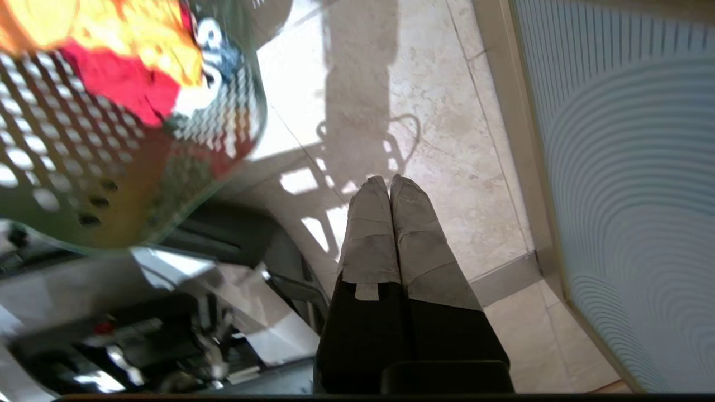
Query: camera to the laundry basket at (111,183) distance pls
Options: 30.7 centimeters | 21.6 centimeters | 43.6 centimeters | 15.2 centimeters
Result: 43.6 centimeters
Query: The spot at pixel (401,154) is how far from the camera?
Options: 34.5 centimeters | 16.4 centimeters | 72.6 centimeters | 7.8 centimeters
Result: 72.6 centimeters
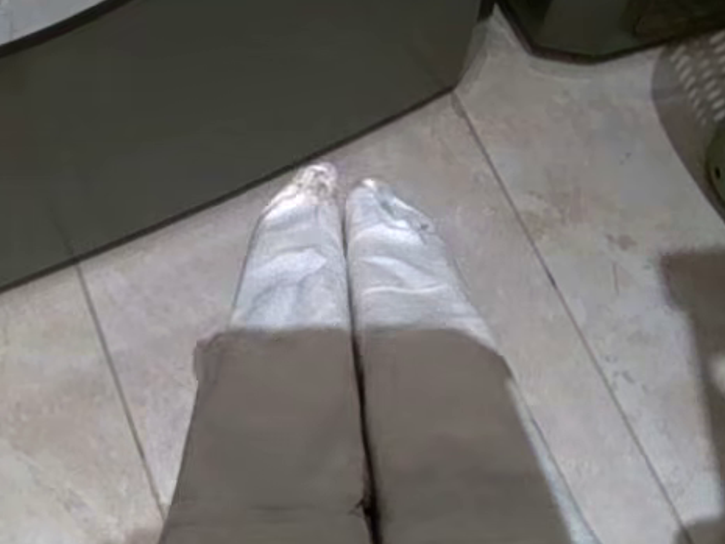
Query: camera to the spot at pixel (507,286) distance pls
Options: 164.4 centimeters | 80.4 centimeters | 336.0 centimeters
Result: 80.4 centimeters
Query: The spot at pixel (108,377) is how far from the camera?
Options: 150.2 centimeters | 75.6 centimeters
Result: 75.6 centimeters
